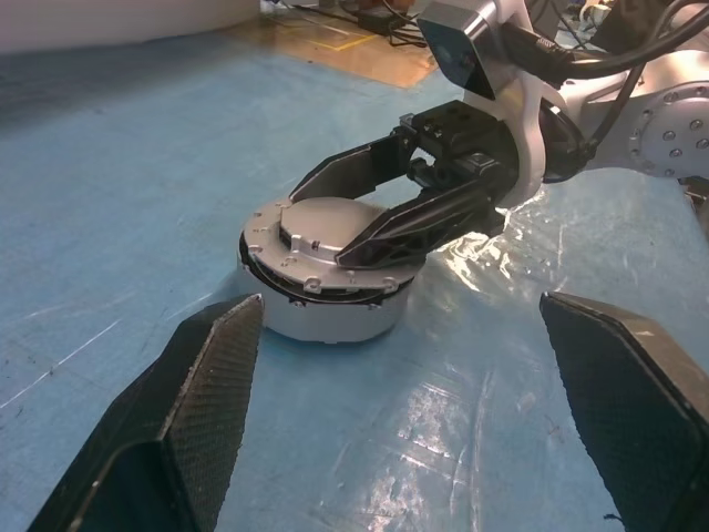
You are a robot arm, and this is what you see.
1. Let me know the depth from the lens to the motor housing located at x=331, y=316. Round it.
Around 8 in.
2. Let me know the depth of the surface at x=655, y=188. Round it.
Around 17 in.
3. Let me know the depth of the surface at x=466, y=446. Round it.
Around 7 in.
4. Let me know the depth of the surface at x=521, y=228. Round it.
Around 13 in.
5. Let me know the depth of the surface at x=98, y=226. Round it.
Around 10 in.
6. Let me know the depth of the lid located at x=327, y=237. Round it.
Around 8 in.
